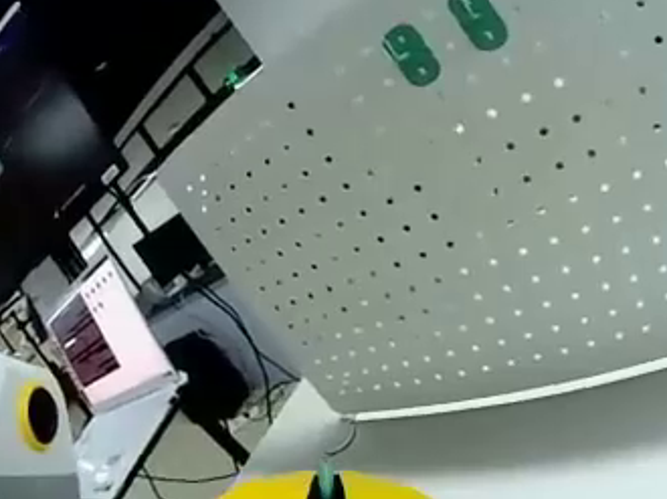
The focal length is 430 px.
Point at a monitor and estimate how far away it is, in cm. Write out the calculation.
Location: (170, 251)
Edges: (157, 229), (184, 272)
Span in the image = sqrt((184 - 157)^2 + (272 - 229)^2) = 51 px
True span ≈ 35.1 cm
Distance from the camera = focal length * true span / span in the image = 430 * 35.1 / 51 = 295.9 cm
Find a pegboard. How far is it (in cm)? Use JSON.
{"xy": [615, 190], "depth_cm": 23.6}
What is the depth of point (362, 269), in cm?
37.5
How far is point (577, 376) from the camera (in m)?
0.33
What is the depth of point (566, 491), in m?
0.26
